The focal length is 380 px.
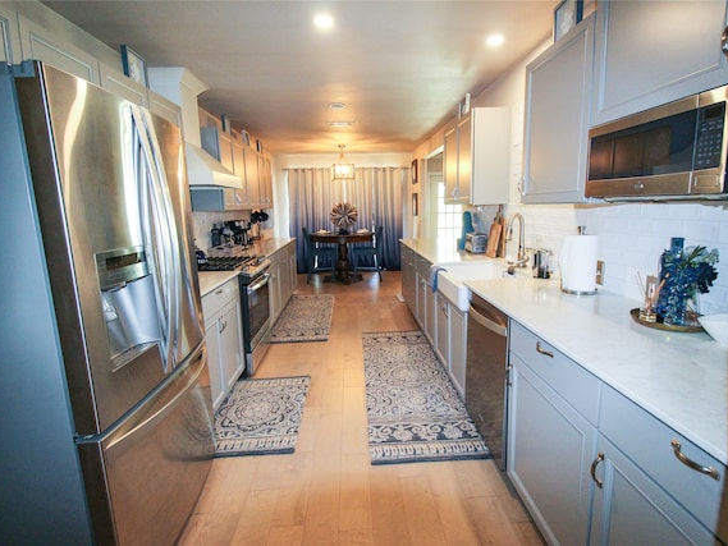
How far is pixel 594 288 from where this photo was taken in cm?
189

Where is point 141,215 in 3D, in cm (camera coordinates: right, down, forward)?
(-77, -20, 132)

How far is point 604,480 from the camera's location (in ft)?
3.40

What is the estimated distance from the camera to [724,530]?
0.70 metres

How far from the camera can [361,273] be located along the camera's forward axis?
298 inches

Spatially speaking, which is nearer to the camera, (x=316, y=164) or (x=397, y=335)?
(x=397, y=335)

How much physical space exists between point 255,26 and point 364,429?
2482mm

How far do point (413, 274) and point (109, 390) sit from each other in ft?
10.9

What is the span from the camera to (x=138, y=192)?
132 centimetres

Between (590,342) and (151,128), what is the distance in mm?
1725

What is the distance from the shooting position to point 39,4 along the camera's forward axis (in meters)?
1.90

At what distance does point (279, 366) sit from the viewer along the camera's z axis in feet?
10.9

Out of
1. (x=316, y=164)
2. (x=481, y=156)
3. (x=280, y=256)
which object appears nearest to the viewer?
(x=481, y=156)

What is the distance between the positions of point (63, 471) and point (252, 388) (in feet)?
5.83

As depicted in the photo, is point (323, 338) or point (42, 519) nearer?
point (42, 519)

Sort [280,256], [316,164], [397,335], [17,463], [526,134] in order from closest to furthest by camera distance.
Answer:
1. [17,463]
2. [526,134]
3. [397,335]
4. [280,256]
5. [316,164]

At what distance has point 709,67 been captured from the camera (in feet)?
3.20

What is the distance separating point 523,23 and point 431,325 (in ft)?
7.54

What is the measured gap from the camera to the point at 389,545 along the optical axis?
1.54 m

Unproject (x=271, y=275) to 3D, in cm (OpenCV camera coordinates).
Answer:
(-99, 3, 413)

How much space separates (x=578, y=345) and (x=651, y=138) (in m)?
0.70

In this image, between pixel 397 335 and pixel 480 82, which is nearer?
pixel 480 82

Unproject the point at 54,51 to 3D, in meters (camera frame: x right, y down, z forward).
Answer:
(-1.31, -0.94, 1.63)
